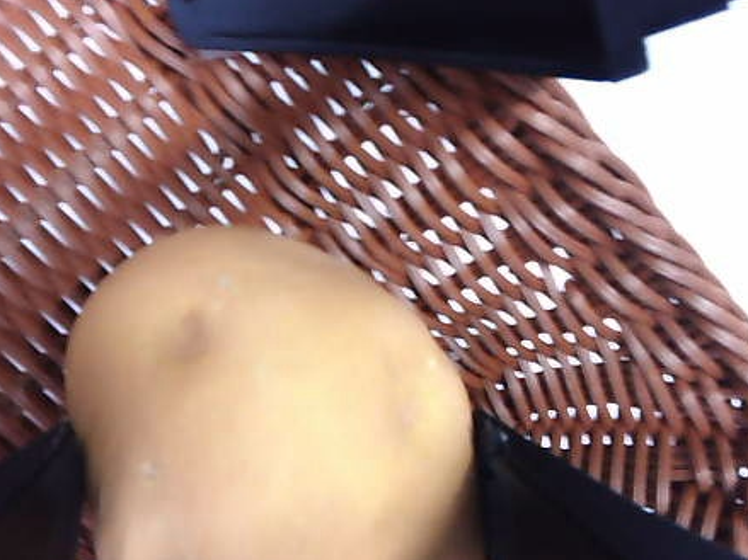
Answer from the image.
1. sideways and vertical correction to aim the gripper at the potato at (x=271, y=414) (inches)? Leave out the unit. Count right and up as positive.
0.0, 0.7
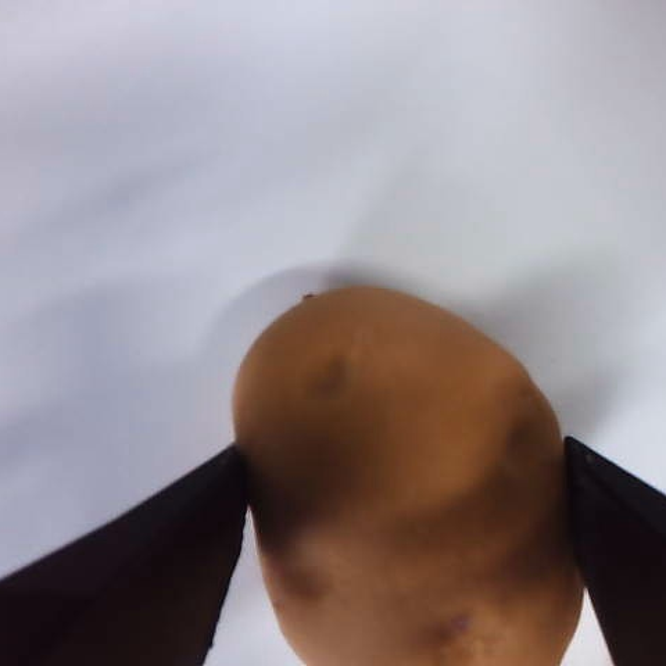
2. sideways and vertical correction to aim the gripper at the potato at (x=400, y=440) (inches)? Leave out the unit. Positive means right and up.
0.0, 0.7
